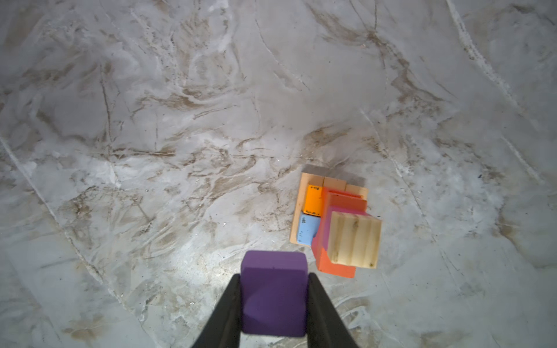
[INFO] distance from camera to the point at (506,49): 22.0 cm
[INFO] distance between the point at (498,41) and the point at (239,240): 36.5 cm
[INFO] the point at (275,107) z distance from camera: 23.2 cm
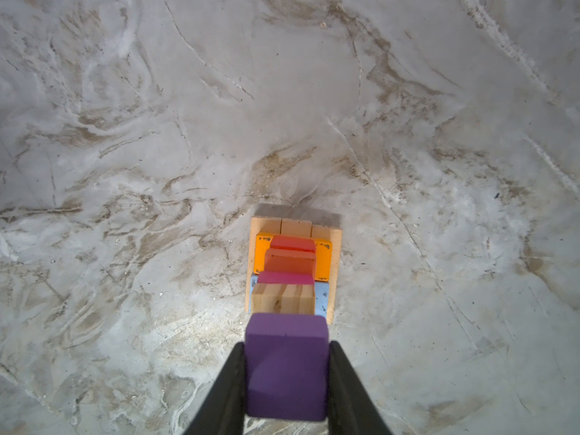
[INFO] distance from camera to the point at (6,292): 22.5 cm
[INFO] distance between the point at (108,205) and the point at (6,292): 13.0 cm
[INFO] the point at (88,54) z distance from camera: 20.2 cm
